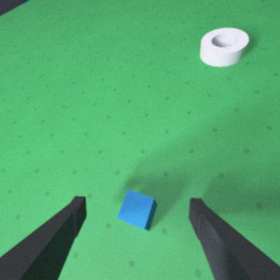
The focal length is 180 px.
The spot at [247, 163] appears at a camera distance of 17 cm.
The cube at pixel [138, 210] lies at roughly 14 cm from the camera.
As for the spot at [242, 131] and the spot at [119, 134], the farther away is the spot at [119, 134].
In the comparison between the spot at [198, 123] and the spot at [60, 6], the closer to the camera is the spot at [198, 123].
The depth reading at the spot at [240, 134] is 18 cm.
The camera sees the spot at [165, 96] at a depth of 23 cm.
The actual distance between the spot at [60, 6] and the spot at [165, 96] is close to 48 cm.
